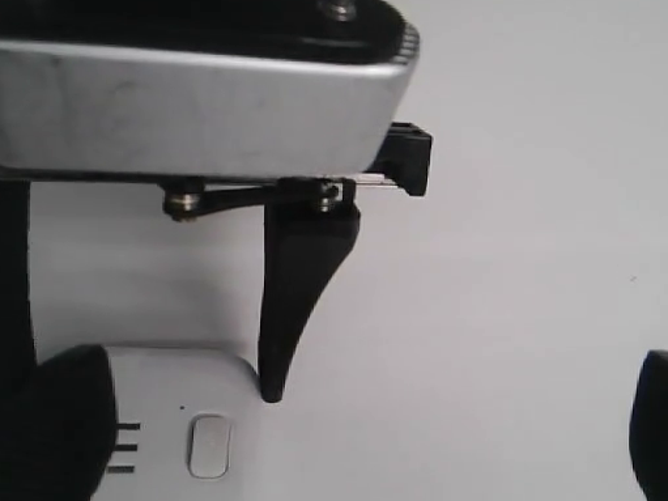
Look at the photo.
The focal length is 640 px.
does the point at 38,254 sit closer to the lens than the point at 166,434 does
no

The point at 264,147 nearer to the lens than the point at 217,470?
yes

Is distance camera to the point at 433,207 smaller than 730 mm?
yes

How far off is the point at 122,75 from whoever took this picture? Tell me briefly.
Maybe 96 mm.

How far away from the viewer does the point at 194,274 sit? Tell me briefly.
266 mm from the camera.

